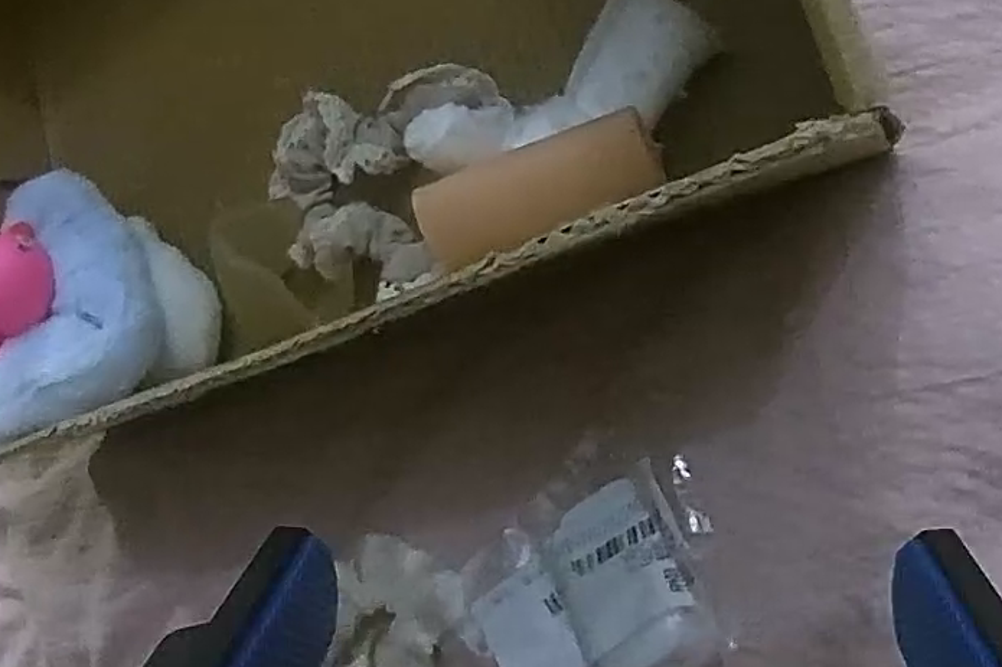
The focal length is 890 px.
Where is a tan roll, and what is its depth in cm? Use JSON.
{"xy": [519, 193], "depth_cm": 17.5}
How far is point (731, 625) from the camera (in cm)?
16.0
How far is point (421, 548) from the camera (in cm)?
20.2
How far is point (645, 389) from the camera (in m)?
0.184
